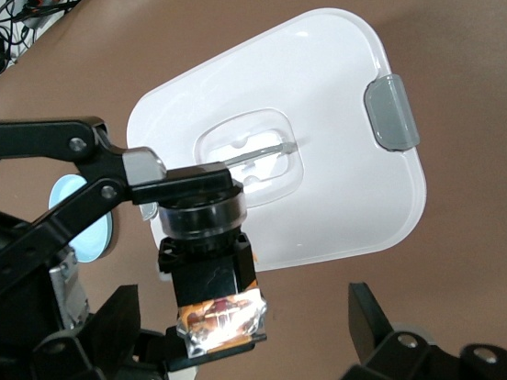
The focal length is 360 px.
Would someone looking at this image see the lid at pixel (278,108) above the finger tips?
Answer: yes
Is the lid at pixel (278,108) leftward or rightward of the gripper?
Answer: right
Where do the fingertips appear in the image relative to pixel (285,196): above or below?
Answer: below
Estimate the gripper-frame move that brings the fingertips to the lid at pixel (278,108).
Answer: 0.024 m right, then 0.089 m up, then 0.203 m forward
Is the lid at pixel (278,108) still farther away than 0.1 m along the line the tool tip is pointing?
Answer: yes
